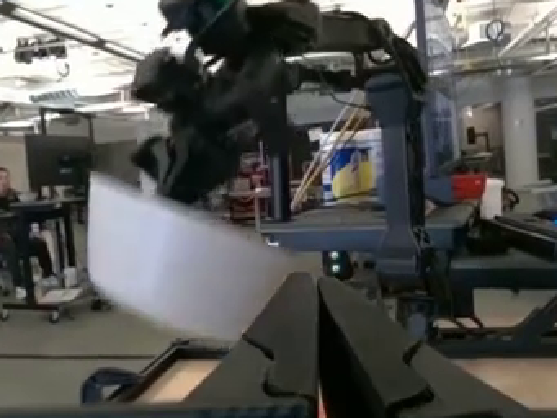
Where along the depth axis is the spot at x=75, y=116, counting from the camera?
That's 4585 millimetres.
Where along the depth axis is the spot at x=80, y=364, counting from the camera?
That's 2536 millimetres.
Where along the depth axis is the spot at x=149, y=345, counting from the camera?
That's 2673 millimetres.
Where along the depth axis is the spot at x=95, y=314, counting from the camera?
That's 3210 millimetres.
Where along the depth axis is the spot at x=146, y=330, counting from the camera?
That's 2882 millimetres.
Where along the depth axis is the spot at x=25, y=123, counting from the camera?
That's 4802 millimetres.
